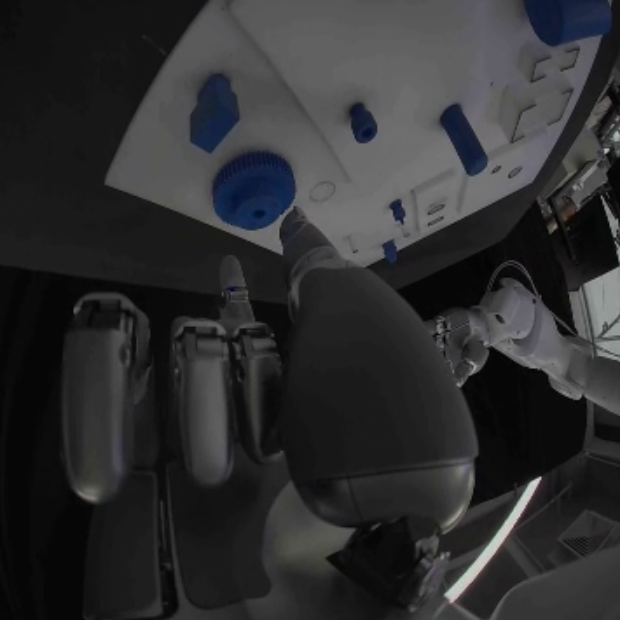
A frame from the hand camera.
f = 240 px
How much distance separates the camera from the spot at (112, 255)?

17.0 centimetres

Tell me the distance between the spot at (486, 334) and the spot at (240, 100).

46.5 centimetres

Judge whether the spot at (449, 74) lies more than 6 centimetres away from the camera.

Yes

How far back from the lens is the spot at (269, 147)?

13.2 centimetres

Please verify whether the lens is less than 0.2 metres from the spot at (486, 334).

No

